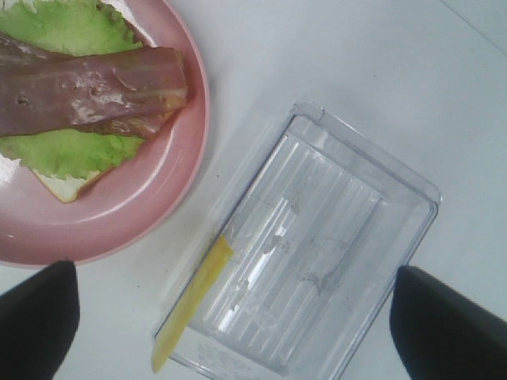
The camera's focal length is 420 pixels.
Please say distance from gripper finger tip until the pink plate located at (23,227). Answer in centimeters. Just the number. 22.4
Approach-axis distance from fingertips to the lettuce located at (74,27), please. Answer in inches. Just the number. 7.3
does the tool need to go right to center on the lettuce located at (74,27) no
